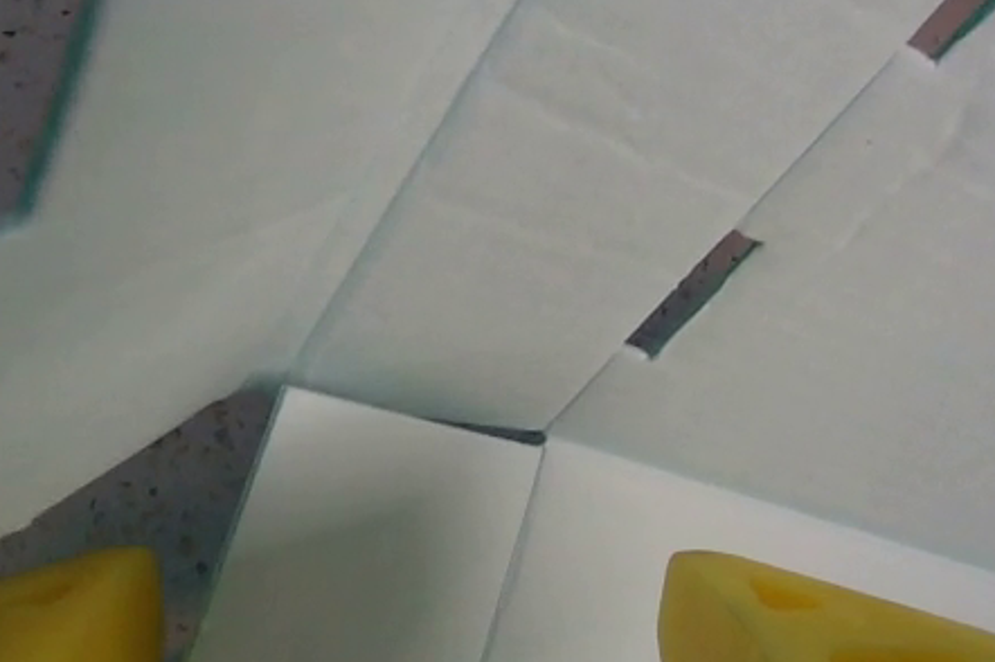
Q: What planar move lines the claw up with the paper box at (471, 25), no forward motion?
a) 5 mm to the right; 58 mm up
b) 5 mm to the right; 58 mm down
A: a) 5 mm to the right; 58 mm up
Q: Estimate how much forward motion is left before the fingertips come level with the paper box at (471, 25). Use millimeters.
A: 6 mm.
